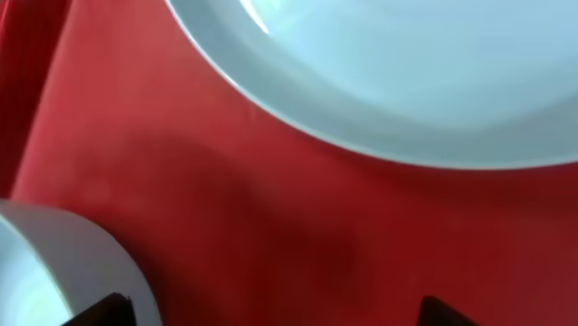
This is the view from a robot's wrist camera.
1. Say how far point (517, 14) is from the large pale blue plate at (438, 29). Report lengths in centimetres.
2.0
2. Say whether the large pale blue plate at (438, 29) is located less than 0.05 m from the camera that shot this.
no
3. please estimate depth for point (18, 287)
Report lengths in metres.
0.149
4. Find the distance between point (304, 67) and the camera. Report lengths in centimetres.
12.7
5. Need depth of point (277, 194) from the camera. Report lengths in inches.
5.1
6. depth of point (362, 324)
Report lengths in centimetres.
12.3
